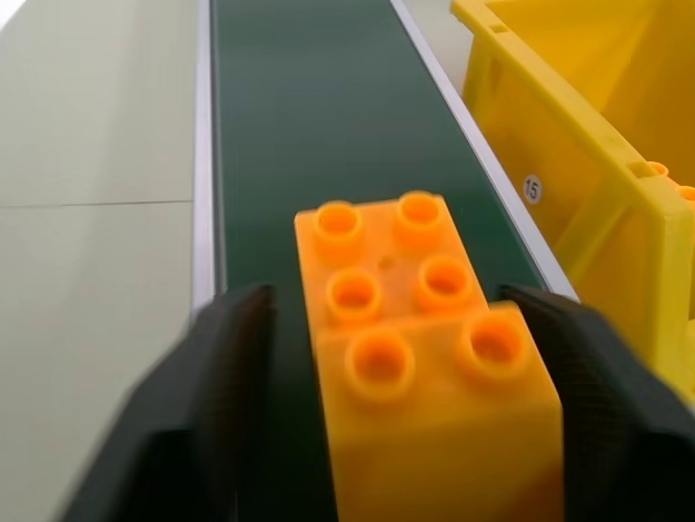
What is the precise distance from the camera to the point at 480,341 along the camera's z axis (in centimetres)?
7.4

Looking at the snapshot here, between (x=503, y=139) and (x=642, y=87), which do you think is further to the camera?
(x=642, y=87)

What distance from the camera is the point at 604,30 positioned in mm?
223

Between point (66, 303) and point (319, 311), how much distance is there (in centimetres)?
15.8

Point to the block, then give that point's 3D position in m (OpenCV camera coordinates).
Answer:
(418,358), at (0.012, 0.016, 0.072)

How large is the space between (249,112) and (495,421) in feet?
0.42

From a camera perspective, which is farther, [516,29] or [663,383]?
[516,29]

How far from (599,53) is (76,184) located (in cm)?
29.0

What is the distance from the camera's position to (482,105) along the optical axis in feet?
0.64

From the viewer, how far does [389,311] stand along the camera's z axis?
0.08 metres

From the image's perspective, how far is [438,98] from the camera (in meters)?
0.16

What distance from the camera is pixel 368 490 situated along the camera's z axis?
6.8 cm

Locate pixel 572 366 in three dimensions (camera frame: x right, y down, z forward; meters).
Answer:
(0.038, 0.018, 0.074)

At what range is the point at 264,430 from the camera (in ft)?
0.27

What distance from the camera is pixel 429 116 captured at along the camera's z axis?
0.16m

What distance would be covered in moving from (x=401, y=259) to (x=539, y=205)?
10.7 cm

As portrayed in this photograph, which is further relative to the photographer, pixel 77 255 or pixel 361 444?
pixel 77 255

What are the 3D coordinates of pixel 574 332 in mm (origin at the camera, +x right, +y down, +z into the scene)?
(40, 13, 77)
